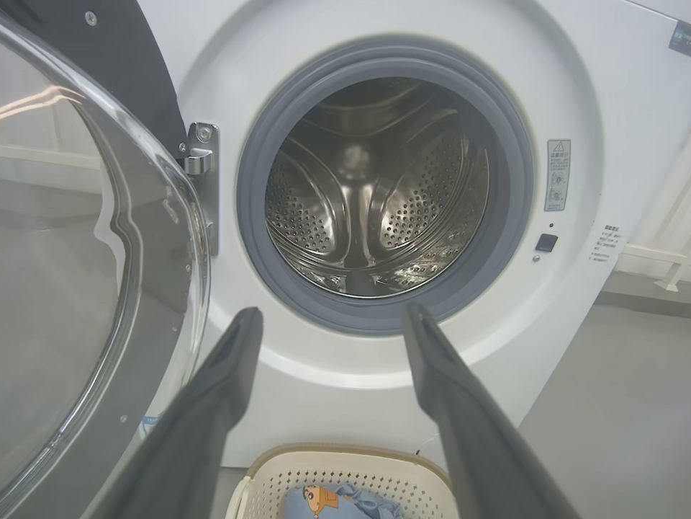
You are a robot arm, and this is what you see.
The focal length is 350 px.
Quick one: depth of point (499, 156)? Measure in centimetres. Point (499, 156) sits about 37.3 cm away.
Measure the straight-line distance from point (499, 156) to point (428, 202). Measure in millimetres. Close to 354 mm.
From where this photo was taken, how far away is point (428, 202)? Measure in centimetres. Approximately 72.7 cm.
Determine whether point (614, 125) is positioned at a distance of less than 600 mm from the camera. yep
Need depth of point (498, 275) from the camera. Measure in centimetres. 43.6 cm.
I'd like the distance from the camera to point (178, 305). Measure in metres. I'd say 0.244 m.
